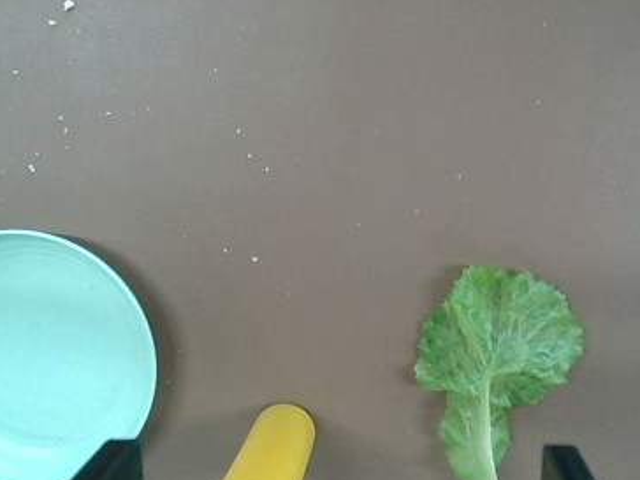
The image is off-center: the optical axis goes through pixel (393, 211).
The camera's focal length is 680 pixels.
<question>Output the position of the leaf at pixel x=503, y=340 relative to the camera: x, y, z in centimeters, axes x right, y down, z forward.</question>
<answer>[8.0, 9.3, 49.5]</answer>
